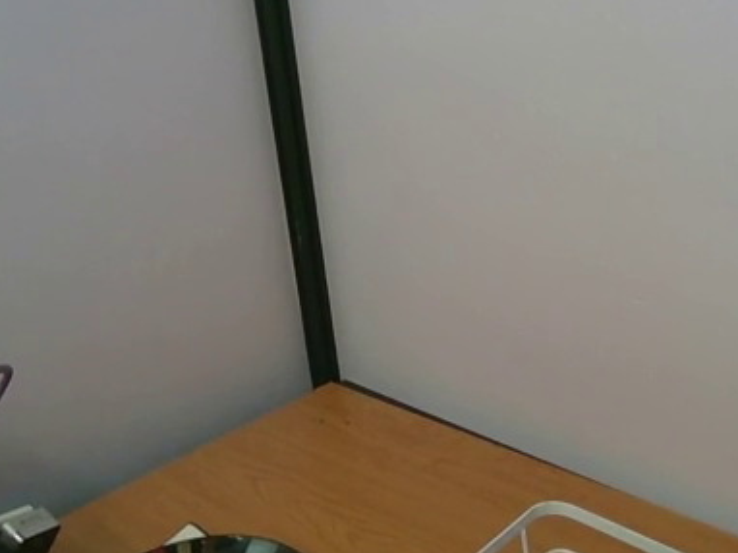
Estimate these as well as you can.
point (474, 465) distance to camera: 77.0 centimetres
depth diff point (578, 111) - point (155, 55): -19.4 centimetres
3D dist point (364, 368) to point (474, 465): 25.6 centimetres
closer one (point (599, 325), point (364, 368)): point (599, 325)
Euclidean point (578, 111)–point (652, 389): 25.5 centimetres
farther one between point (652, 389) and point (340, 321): point (340, 321)
